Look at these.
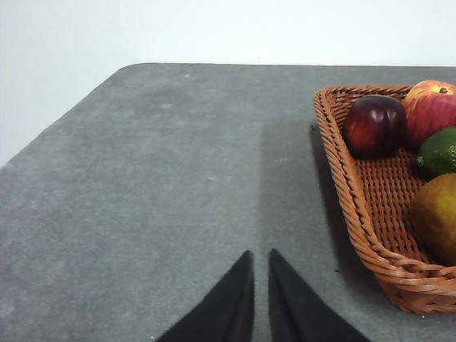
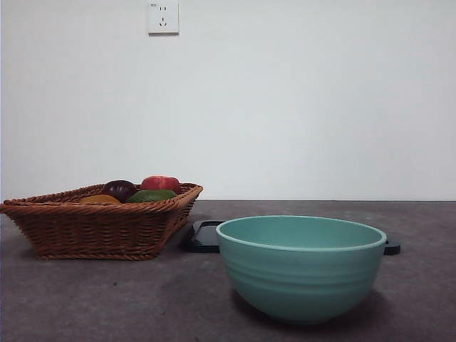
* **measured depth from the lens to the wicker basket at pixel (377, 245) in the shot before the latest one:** 20.7cm
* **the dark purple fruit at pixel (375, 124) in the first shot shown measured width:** 6.1cm
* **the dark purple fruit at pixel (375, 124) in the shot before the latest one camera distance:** 35.9cm
